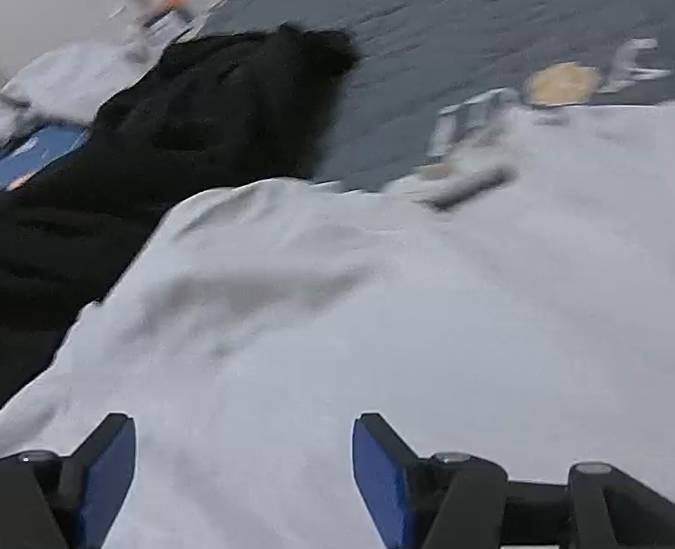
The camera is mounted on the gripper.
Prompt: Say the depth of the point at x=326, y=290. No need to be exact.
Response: 16 inches.

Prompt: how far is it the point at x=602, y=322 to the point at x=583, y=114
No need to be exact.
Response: 6 inches.

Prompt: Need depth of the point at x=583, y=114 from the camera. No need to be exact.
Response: 15 inches.

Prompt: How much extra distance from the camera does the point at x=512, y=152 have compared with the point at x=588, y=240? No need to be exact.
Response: 3 inches.

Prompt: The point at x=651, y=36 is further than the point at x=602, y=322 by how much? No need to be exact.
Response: 7 inches.

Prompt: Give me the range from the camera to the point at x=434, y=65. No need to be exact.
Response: 25 inches.

